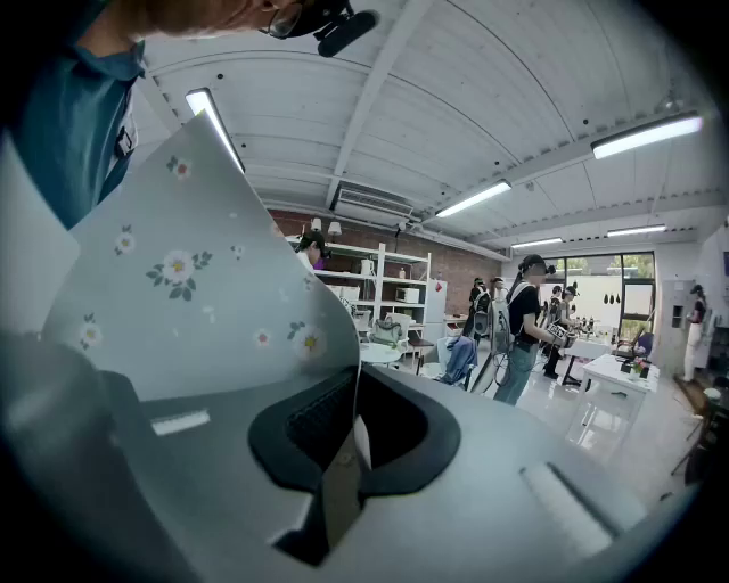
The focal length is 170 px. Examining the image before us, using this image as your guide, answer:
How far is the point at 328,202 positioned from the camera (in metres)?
2.827

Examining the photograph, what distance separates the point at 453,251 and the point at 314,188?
3.621 metres

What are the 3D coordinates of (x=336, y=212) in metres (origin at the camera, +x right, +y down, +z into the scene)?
(-0.493, -1.374, 3.025)

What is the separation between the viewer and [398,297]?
3.322 metres

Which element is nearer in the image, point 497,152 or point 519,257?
point 497,152

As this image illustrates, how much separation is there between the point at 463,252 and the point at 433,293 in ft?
6.812

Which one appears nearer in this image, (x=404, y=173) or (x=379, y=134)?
(x=379, y=134)

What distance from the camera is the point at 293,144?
1.643 m

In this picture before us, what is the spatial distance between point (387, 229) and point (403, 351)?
7.750 feet

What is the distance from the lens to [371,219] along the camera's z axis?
3.219 metres

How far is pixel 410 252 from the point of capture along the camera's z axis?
146.64 inches

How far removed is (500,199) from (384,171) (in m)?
2.011

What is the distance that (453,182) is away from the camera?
7.035ft

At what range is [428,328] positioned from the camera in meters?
3.174

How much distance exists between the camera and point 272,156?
1.833m

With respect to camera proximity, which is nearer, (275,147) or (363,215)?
(275,147)

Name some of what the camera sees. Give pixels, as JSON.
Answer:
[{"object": "tablecloth", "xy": [194, 296]}]

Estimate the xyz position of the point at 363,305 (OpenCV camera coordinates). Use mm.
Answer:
(12, 329, 2919)
